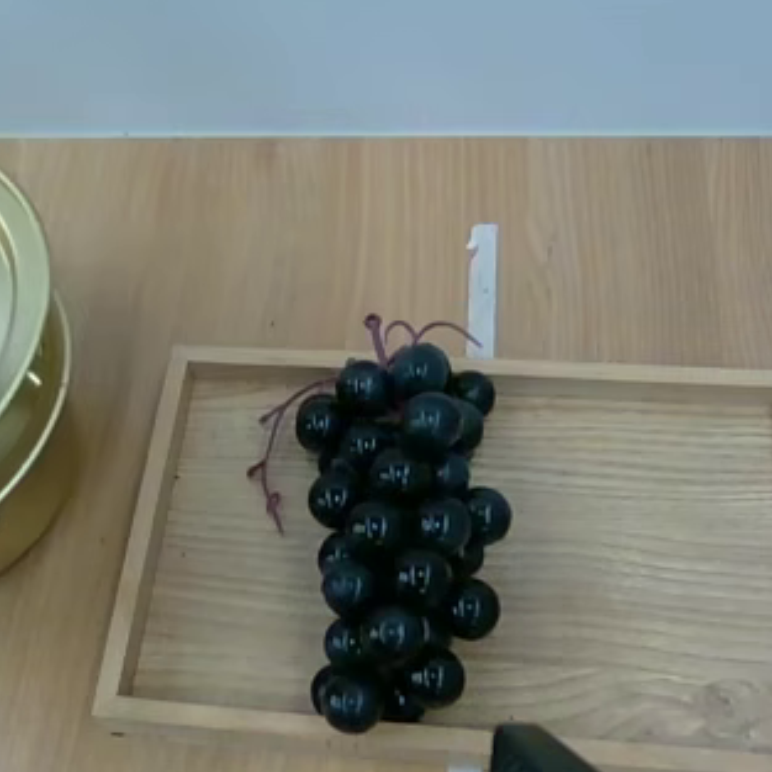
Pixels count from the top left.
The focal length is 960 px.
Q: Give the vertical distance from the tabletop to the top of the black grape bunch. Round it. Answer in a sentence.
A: Its top is 7 cm up.
